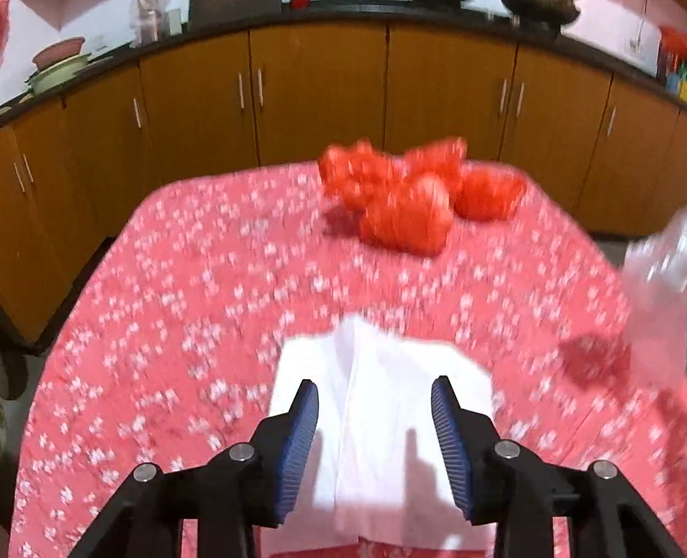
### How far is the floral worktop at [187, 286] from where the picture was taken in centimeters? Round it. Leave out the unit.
27

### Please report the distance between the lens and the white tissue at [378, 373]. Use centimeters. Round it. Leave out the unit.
19

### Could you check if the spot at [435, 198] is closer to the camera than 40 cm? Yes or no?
Yes.

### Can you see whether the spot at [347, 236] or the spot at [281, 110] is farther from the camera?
spot at [281, 110]

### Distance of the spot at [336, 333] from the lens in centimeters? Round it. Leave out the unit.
22

